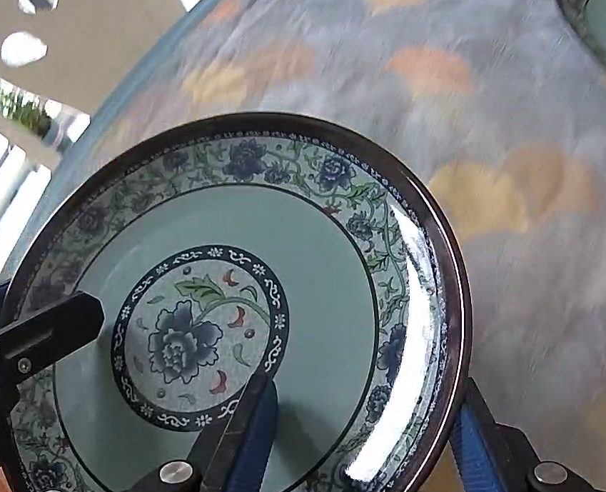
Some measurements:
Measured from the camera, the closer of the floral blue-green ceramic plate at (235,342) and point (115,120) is the floral blue-green ceramic plate at (235,342).
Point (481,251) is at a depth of 0.205 m.
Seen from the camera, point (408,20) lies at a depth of 0.271 m.
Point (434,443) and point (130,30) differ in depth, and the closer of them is point (434,443).
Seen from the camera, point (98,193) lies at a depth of 0.174 m.
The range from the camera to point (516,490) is 0.065 m.
